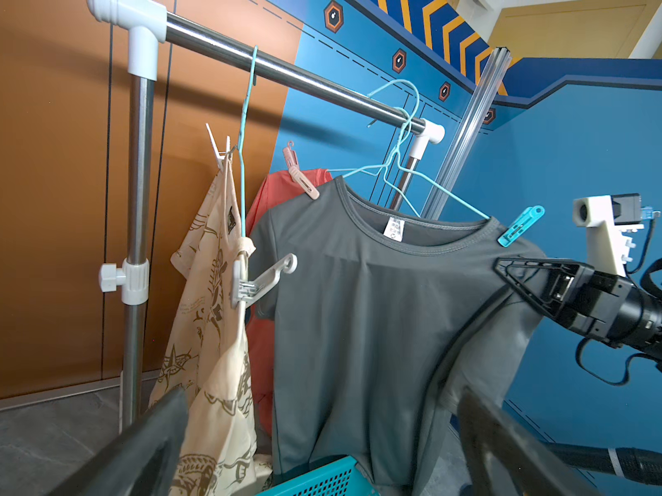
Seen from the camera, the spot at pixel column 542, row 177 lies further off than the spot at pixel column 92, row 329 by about 16 centimetres.
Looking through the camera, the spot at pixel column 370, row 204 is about 39 centimetres away.
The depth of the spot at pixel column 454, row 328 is 37 centimetres.
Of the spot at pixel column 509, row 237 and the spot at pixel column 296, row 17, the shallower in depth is the spot at pixel column 509, row 237.
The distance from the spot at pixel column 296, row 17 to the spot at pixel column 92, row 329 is 69 centimetres.
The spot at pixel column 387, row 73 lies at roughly 64 centimetres from the camera.
